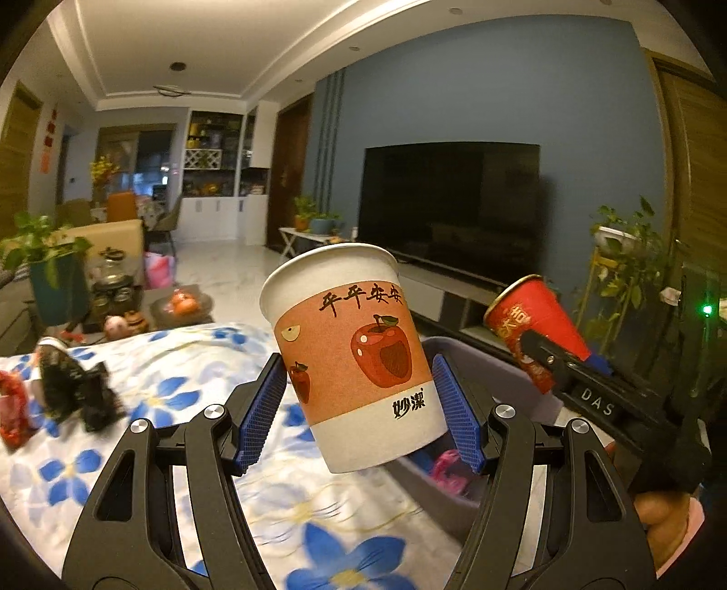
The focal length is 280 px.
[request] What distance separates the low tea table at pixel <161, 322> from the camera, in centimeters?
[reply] 65.0
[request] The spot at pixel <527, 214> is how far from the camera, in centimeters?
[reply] 126.9
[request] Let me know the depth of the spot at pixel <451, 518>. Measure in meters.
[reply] 0.160
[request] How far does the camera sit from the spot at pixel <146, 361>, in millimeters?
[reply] 288
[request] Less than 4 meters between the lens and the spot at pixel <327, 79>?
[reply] Yes.
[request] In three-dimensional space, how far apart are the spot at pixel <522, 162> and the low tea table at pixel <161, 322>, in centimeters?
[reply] 176.8
